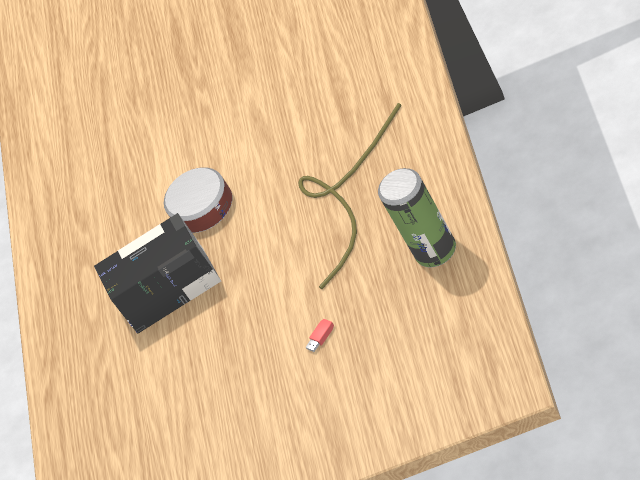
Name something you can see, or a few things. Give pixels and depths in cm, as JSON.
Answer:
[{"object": "can", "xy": [199, 198], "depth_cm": 263.6}]

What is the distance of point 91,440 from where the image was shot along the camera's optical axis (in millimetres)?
2511

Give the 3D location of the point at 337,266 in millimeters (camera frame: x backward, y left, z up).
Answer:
(-2519, -21, -32)

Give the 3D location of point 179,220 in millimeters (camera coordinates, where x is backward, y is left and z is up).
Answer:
(-2566, 174, 24)

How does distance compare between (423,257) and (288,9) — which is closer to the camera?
(423,257)

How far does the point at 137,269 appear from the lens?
254.3 centimetres

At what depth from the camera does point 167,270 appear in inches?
99.84

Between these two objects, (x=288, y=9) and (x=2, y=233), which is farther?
(x=2, y=233)

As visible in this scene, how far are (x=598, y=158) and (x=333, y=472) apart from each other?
1115 millimetres

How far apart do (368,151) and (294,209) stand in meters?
0.119

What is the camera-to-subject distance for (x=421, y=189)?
93.67 inches

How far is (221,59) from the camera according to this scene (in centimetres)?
282.9

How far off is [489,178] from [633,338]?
42.7 centimetres

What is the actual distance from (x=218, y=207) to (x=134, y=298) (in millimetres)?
173

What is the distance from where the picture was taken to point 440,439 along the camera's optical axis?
91.24 inches

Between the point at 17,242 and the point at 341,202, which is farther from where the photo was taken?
the point at 17,242

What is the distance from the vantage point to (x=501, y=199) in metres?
3.323

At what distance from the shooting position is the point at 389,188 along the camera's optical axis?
2.387 meters
